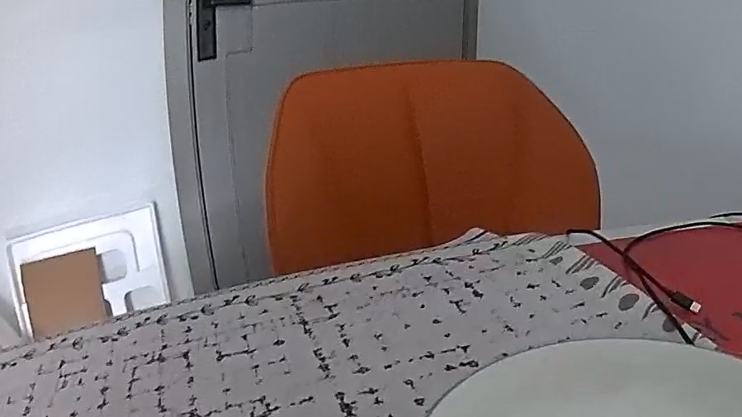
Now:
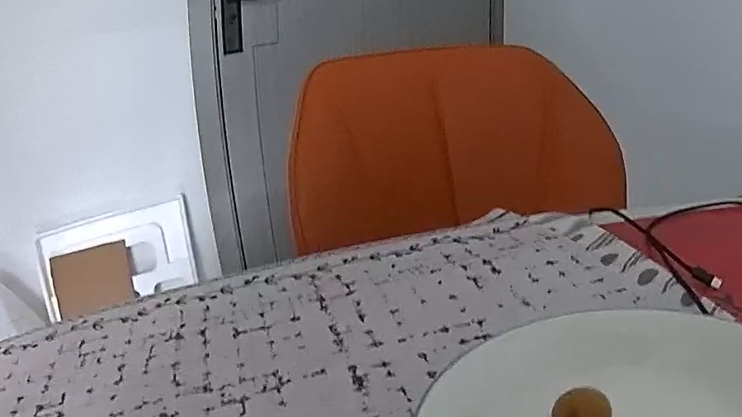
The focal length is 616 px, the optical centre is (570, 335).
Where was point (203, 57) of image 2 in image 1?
[177, 63]
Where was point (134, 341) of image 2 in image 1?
[116, 362]
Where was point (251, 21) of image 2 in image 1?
[225, 28]
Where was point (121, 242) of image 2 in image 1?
[92, 249]
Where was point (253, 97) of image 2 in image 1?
[226, 105]
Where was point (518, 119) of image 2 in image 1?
[494, 135]
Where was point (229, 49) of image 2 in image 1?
[202, 56]
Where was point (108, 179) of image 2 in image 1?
[79, 186]
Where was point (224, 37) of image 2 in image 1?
[199, 43]
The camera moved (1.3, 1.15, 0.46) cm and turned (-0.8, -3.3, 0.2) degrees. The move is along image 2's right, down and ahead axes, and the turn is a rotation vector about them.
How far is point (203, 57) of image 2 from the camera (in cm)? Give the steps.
Same point in image 1: (177, 63)
Lens distortion: too large to triangulate
Depth ≈ 125.4 cm
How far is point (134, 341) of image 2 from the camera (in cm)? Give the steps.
Same point in image 1: (116, 362)
Lens distortion: too large to triangulate
Depth ≈ 36.7 cm
